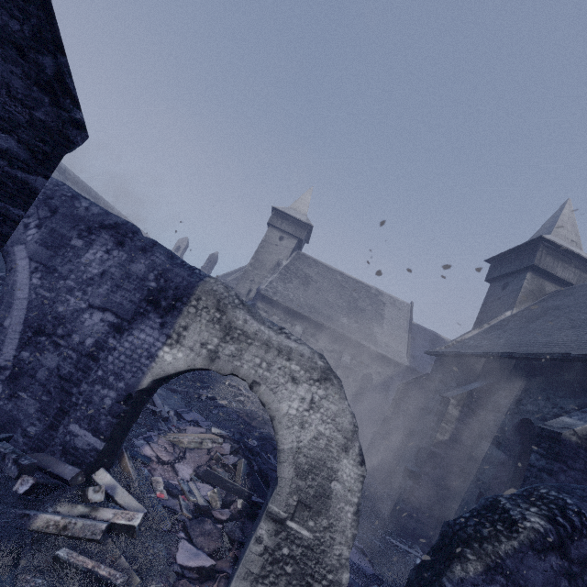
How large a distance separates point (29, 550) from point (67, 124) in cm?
528

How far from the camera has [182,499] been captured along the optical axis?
6160 mm

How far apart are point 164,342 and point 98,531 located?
2.71 metres

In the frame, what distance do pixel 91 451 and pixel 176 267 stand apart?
3.46 m

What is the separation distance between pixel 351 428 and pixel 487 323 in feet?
46.8

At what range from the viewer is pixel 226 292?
568cm

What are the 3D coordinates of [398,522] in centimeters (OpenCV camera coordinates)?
(349, 761, 976)

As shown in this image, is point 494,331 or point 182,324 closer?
point 182,324

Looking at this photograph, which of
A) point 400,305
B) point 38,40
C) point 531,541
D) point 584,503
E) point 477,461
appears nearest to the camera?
point 38,40

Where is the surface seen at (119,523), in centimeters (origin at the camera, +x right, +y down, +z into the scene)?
(-254, 335, 429)

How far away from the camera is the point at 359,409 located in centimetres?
2262

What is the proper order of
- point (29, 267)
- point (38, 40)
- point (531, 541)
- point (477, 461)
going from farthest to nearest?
point (477, 461) > point (29, 267) > point (531, 541) > point (38, 40)

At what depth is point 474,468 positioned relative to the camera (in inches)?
380

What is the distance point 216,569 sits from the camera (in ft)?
16.1

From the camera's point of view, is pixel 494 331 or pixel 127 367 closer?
pixel 127 367

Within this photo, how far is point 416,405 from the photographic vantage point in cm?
1480

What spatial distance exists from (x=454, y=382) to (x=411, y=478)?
4.88 meters

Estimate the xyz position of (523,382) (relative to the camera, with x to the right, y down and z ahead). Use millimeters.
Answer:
(7418, 2858, 9477)

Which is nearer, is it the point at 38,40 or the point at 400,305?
the point at 38,40

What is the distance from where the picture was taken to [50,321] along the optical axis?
18.0 feet

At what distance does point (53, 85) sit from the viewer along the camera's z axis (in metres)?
3.18

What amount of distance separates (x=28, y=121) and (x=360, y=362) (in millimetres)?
23011

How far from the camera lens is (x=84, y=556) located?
154 inches
